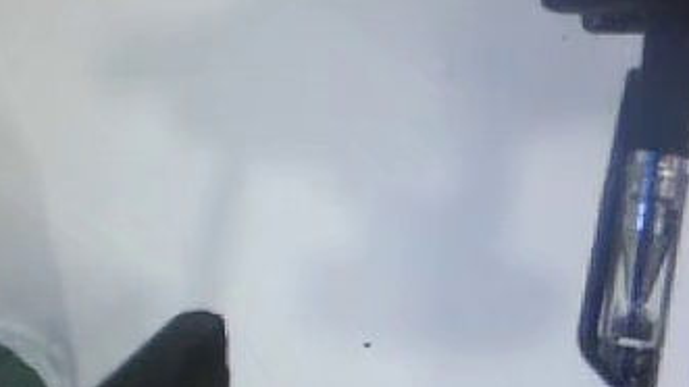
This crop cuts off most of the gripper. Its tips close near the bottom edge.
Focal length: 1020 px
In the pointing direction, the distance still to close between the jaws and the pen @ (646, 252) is 4.3 cm.
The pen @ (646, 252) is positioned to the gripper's right.
